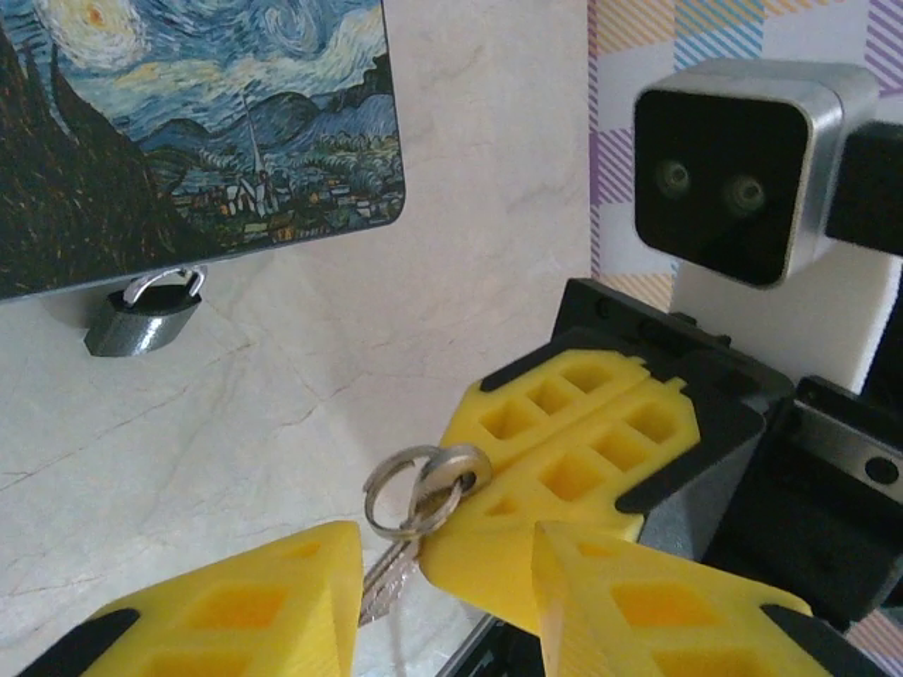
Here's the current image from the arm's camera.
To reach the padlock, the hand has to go left.
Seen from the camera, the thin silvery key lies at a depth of 10.3 centimeters.
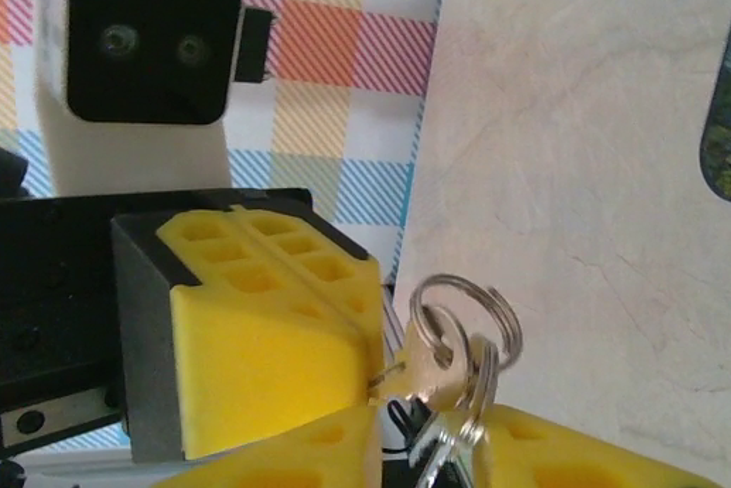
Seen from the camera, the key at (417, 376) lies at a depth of 9.8 centimeters.
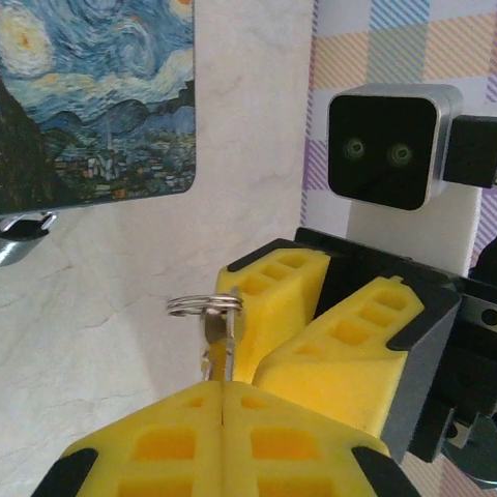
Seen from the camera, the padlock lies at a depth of 19.1 centimeters.
